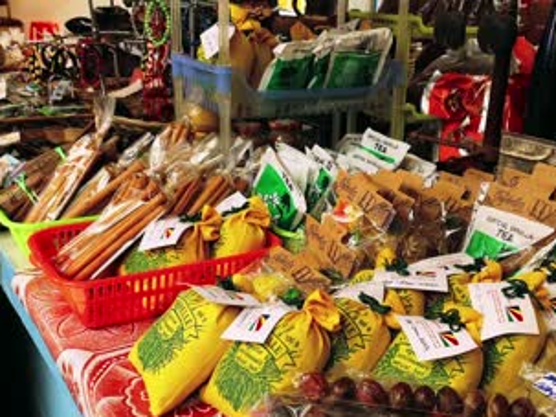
the red plastic basket at (129, 287)/the price tag at (435, 338) closer to camera ... the price tag
pixel (441, 197)/pixel (239, 101) closer to camera ... pixel (441, 197)
depth reading for the green tea packet at (279, 191) ... 145 cm
pixel (314, 164) depth (from camera) ... 148 cm
